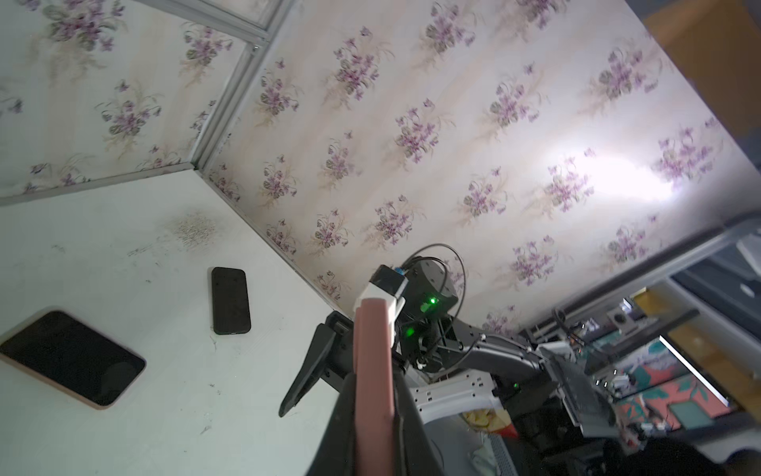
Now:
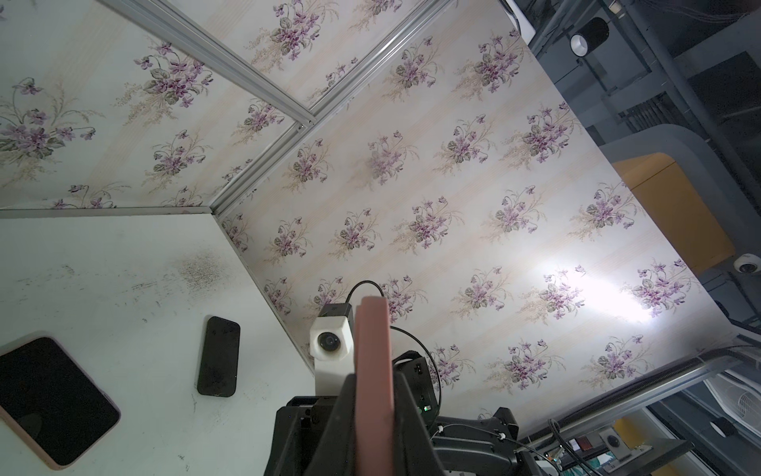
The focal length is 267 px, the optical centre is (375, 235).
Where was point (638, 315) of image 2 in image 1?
[655, 191]
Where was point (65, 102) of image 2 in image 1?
out of view
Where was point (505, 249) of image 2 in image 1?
[503, 146]
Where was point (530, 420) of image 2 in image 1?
[538, 311]
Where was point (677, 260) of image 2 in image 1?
[708, 119]
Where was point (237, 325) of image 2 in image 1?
[241, 271]
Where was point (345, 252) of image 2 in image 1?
[335, 182]
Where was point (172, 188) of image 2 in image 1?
[141, 150]
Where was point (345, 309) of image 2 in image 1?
moved
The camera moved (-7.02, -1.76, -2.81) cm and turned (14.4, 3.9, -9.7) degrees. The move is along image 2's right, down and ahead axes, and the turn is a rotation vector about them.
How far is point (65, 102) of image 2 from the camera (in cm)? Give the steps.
In image 1: out of view, so can't triangulate
Depth ≈ 38.7 cm
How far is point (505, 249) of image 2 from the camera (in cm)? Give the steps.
In image 1: (503, 146)
Lens distortion: small
Corrected for the turn = (503, 146) rotated by (-14.4, -3.9, 9.7) degrees = (484, 237)
Shift in x = 484 - 505 = -21 px
Pixels from centre = 484 - 375 = 109 px
Depth = (focal length * move right - pixels from centre * move ahead) / shift = (267 * (-7.02) - 109 * (-2.81)) / (-21) = (-1874.34 - (-306.29)) / (-21) = -1568.05 / (-21) = 74.7 cm
